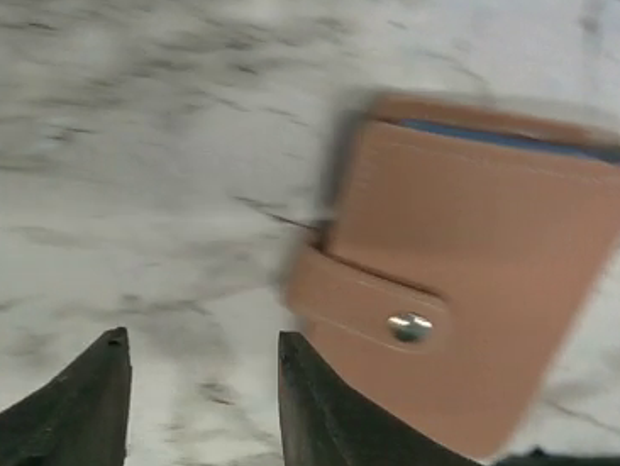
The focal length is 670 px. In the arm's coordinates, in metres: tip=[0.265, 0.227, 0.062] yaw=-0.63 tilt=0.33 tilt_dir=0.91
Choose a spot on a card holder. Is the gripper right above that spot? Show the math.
Card holder: pixel (468, 244)
Going straight down, the gripper lands at: (208, 244)
Gap right in the picture ≈ 0.066 m
Gap up in the picture ≈ 0.008 m
Picture right, in the arm's axes = (cos(yaw), sin(yaw)) = (cos(-0.63), sin(-0.63)) = (0.808, -0.589)
Picture up, in the arm's axes = (-sin(yaw), cos(yaw)) = (0.589, 0.808)
Move = gap right × picture right + gap up × picture up = 0.066 × (0.808, -0.589) + 0.008 × (0.589, 0.808) = (0.058, -0.032) m
Goal = tip + move = (0.265, 0.227) + (0.058, -0.032) = (0.323, 0.195) m
Length of the move = √(0.058² + (-0.032)²) = 0.066 m
Lined up (within 0.02 m)? 0.066 ≥ 0.02, so no
